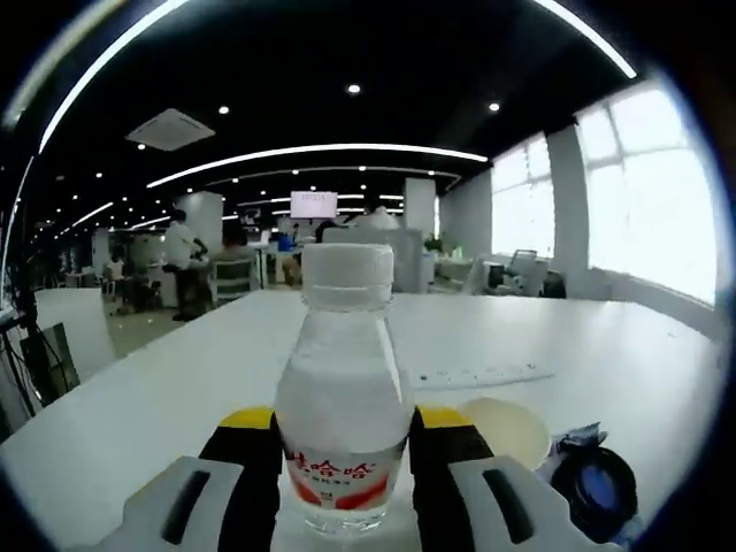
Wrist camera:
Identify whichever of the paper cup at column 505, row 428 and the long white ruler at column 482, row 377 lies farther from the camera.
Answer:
the long white ruler
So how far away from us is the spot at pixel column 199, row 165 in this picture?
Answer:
3563 mm
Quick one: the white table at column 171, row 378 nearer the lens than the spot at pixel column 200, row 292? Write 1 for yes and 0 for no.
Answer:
1
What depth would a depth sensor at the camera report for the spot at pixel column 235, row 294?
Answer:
2476 mm
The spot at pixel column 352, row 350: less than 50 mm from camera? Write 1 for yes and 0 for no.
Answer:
0
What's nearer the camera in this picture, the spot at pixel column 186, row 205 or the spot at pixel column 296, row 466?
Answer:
the spot at pixel column 296, row 466
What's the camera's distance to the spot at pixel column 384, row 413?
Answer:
71 mm
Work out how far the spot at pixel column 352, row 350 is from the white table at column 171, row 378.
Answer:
356 mm
